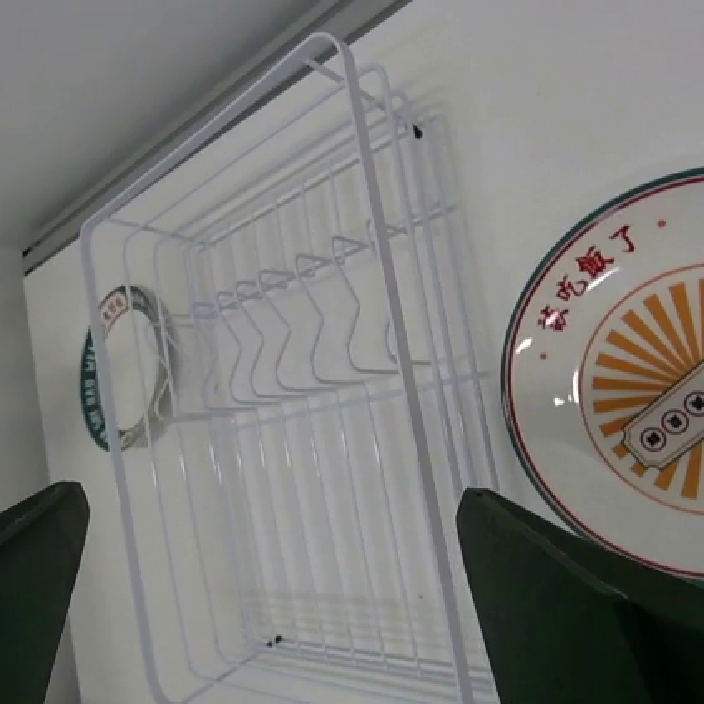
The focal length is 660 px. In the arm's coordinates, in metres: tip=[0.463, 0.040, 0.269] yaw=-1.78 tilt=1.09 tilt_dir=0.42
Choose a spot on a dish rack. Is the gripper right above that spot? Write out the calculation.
Dish rack: pixel (309, 457)
Spot straight below the gripper: (676, 426)
Gap right in the image ≈ -0.269 m
Gap up in the image ≈ -0.041 m
Image right, in the arm's axes = (cos(yaw), sin(yaw)) = (cos(-1.78), sin(-1.78)) = (-0.208, -0.978)
Image up, in the arm's axes = (-sin(yaw), cos(yaw)) = (0.978, -0.208)
Move = gap right × image right + gap up × image up = -0.269 × (-0.208, -0.978) + (-0.041) × (0.978, -0.208) = (0.016, 0.272) m
New position = tip + move = (0.463, 0.040) + (0.016, 0.272) = (0.479, 0.312) m
Distance to move = √(0.016² + 0.272²) = 0.272 m
Lined up (within 0.02 m)? 0.272 ≥ 0.02, so no
